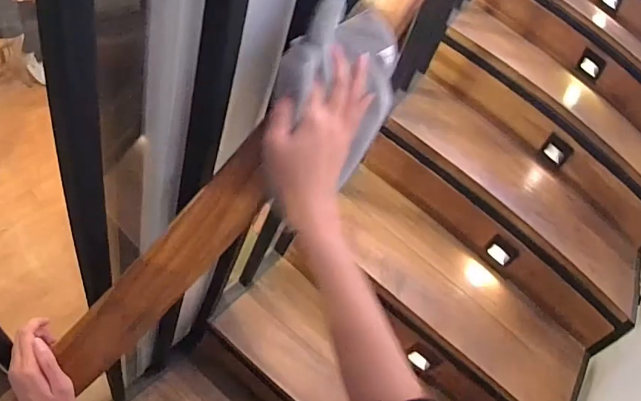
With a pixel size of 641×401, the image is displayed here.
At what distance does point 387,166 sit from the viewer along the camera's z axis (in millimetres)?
1284

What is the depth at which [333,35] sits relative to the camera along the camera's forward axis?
471 millimetres

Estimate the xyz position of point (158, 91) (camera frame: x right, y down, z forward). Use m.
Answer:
(-0.161, -0.109, 0.427)

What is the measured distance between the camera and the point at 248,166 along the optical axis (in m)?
0.466

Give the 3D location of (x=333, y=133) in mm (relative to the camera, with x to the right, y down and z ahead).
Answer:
(14, -66, 453)

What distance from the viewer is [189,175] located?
0.518 m

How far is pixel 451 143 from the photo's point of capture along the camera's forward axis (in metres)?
1.264

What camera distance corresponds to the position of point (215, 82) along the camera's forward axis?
42.1cm

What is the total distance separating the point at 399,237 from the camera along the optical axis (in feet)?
4.246

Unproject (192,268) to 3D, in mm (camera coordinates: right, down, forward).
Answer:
(-129, 72, 461)

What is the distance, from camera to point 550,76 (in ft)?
4.553

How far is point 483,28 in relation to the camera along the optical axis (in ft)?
4.549
